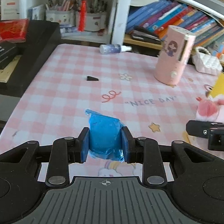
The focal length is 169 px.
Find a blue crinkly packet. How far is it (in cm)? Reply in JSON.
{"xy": [103, 135], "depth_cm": 12.2}
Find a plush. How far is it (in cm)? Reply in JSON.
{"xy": [223, 110], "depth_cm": 15.5}
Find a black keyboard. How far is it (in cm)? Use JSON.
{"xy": [16, 56], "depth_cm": 45.2}
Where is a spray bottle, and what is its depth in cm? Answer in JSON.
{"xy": [115, 49], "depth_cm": 58.5}
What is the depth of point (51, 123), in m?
0.312
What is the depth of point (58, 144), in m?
0.089
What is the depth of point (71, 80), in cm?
43.4
